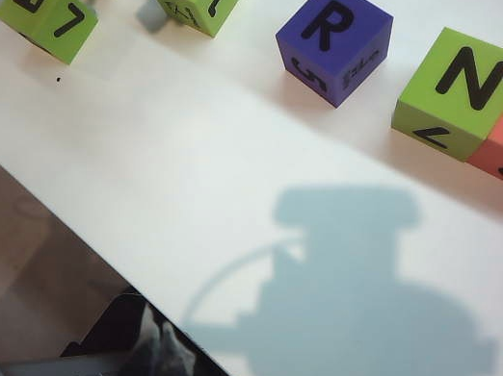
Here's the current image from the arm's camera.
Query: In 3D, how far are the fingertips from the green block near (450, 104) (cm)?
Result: 22.0 cm from the fingertips.
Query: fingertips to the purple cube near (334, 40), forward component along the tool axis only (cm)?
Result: The purple cube near (334, 40) is 21.3 cm ahead.
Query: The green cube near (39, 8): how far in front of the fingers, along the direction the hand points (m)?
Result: Close to 0.308 m.
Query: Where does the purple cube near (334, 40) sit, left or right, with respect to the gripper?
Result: I'm going with right.
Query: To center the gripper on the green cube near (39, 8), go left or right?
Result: For the green cube near (39, 8), it's left.
